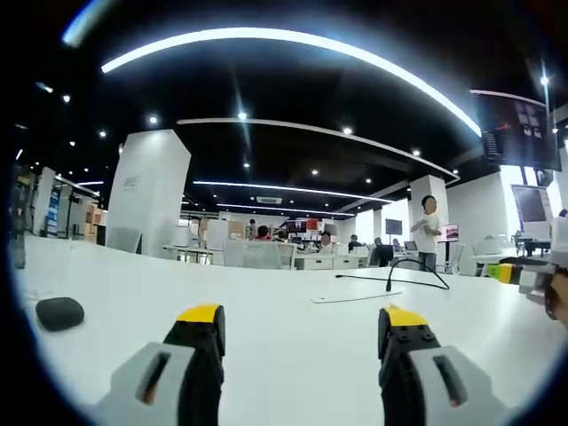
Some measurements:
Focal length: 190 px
Depth to the spot at [196, 209], please. No need to be exact.
Roughly 5.5 m from the viewpoint.
Depth to the spot at [270, 284], please. No need to be exact.
Roughly 0.6 m from the viewpoint.
Depth to the spot at [342, 91], please. No need to be exact.
Roughly 2.1 m from the viewpoint.
